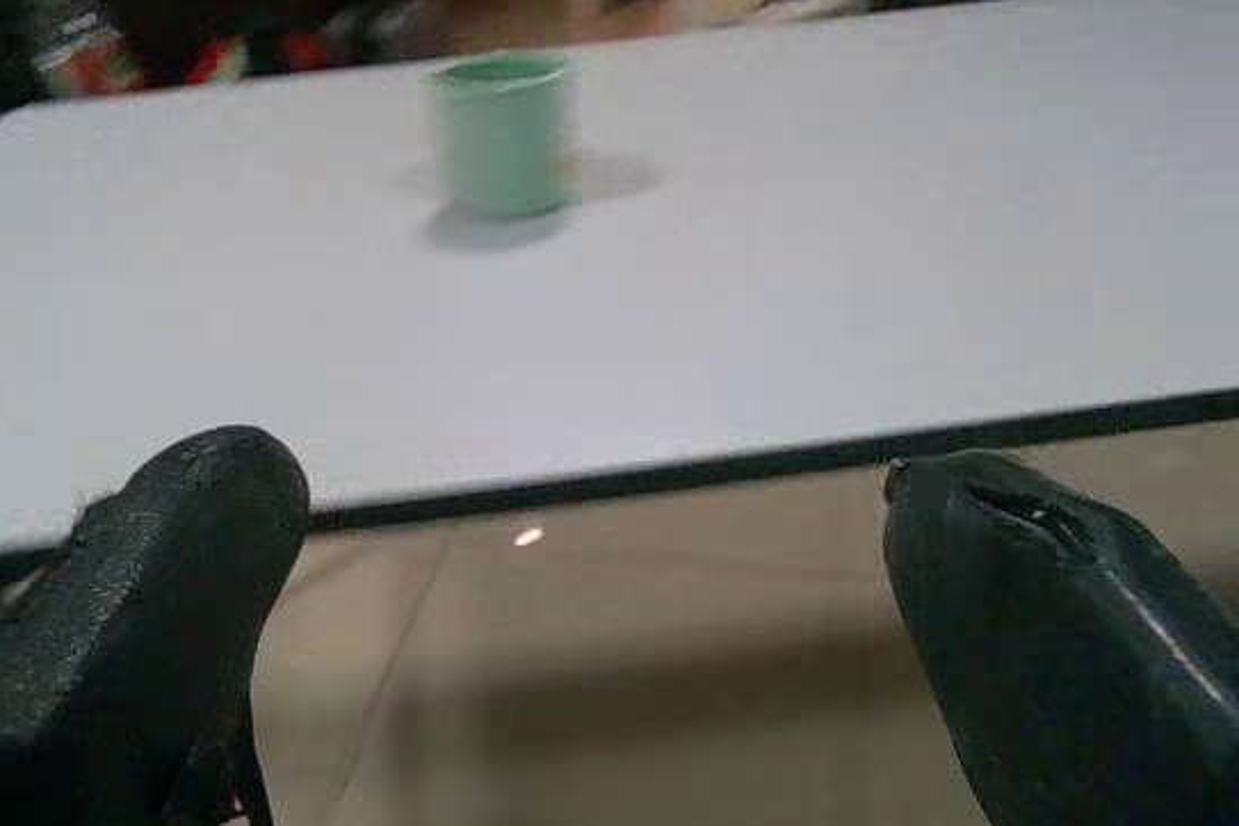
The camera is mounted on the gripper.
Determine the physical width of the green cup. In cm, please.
6.7cm
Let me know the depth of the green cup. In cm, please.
46.0cm
